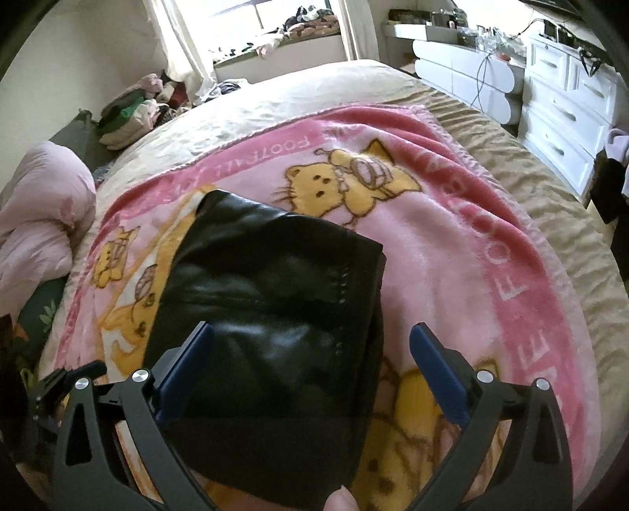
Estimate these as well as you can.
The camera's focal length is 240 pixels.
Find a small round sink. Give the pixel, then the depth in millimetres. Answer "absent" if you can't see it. absent
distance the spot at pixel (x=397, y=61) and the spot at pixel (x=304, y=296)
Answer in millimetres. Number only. 2740
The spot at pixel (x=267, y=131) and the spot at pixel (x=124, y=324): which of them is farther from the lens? spot at pixel (x=267, y=131)
